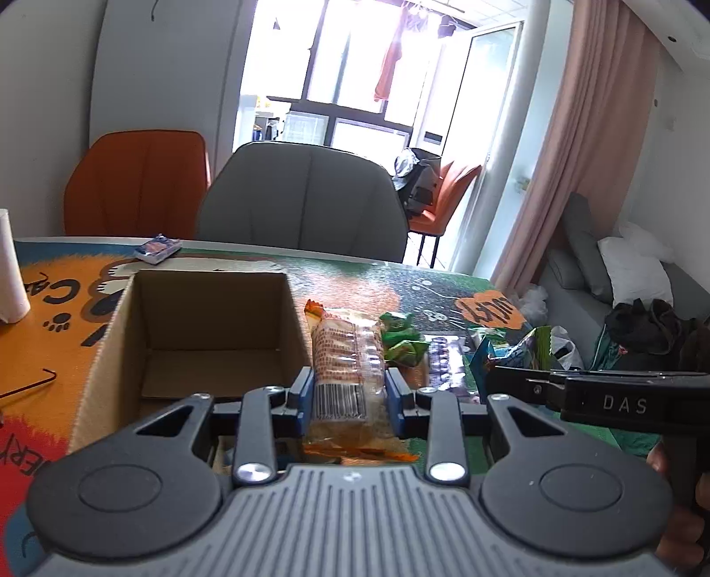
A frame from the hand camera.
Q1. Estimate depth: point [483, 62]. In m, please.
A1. 1.83 m.

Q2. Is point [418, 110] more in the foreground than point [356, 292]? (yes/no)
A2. No.

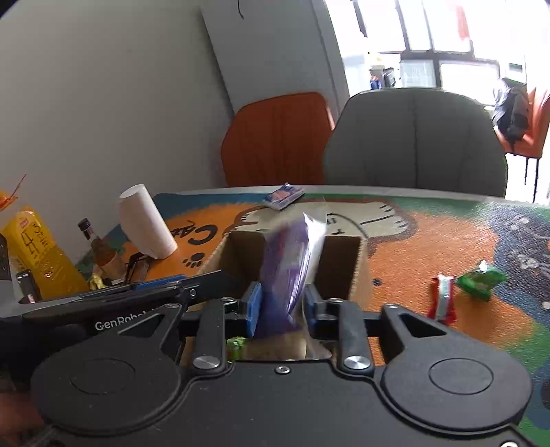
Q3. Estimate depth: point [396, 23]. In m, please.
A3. 1.97 m.

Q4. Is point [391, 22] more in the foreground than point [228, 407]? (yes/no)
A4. No.

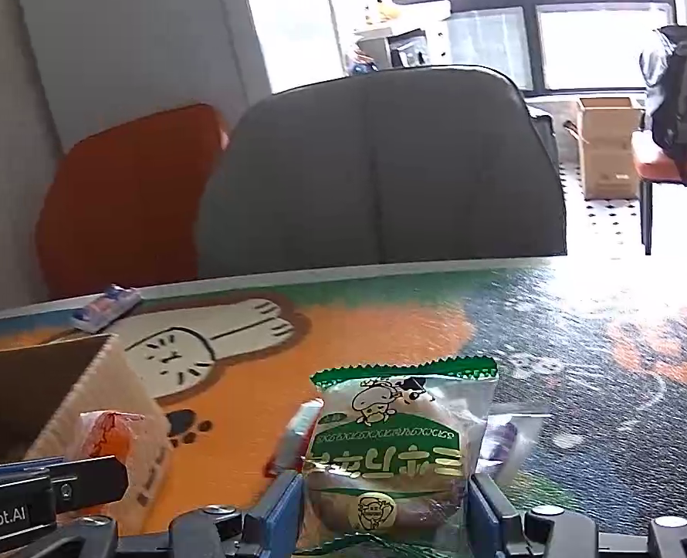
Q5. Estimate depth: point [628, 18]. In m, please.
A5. 2.62 m.

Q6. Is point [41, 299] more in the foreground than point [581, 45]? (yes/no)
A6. Yes.

